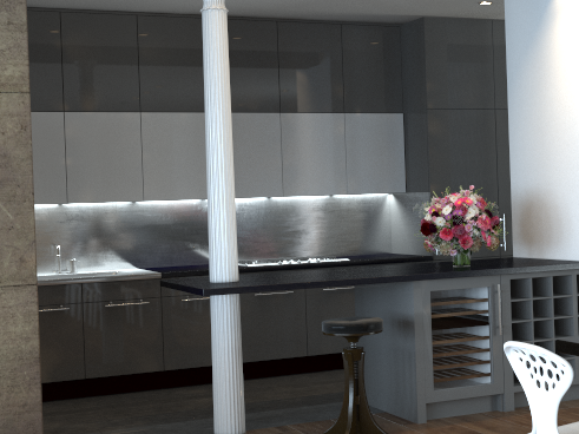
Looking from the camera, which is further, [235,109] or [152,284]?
[235,109]

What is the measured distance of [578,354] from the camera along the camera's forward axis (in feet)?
15.0

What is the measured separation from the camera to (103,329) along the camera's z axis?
8023 millimetres

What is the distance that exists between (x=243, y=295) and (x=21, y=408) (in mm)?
3021

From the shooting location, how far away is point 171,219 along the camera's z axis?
9.02 metres

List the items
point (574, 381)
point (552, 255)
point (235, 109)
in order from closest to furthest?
point (574, 381) < point (552, 255) < point (235, 109)

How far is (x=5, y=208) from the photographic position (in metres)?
5.57

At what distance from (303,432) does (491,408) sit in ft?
4.18

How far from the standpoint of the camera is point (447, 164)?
9.08 metres

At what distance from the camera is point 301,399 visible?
752 cm

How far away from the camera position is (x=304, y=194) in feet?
29.7

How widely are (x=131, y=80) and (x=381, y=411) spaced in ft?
11.2

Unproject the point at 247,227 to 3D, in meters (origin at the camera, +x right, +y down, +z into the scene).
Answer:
(-0.37, 0.09, 9.26)

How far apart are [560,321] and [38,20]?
15.0 feet

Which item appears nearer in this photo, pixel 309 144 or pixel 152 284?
pixel 152 284

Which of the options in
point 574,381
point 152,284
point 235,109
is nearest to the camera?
point 574,381

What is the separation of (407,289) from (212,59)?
1865 mm

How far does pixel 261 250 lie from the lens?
366 inches

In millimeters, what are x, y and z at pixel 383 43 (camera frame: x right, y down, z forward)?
(846, -1559, 9325)

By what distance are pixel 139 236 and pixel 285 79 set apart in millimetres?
1818

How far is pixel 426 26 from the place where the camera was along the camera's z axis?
29.5ft

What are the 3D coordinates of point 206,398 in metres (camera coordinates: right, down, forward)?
(-0.60, 1.33, 7.76)

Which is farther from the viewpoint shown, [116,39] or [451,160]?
[451,160]
